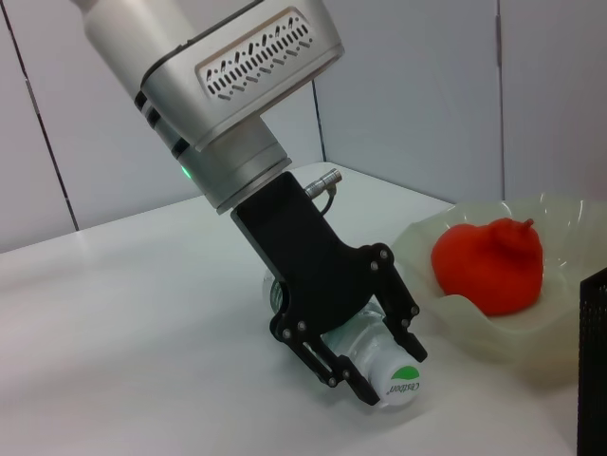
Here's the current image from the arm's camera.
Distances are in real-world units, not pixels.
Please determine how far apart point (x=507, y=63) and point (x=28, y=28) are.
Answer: 58.0 cm
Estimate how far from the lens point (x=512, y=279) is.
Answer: 44.3 cm
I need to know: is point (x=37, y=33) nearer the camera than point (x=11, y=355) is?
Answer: No
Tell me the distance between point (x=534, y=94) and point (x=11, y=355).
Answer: 53.3 cm
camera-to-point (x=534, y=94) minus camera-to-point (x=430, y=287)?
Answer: 9.1 cm
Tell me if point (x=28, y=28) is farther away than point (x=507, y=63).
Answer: Yes
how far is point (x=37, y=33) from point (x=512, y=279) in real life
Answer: 65.0 cm
